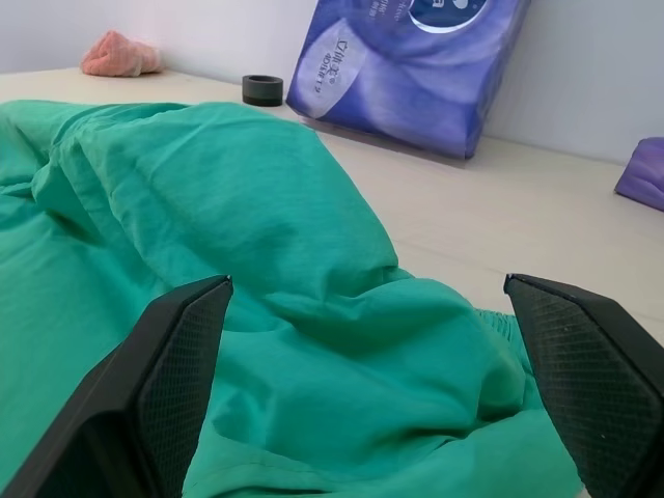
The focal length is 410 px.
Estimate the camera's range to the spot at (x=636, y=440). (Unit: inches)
Roughly 2.4 in.
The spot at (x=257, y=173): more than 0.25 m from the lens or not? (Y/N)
N.
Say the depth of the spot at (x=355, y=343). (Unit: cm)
Roughly 16.0 cm.
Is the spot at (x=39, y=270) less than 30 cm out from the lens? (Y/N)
Y.
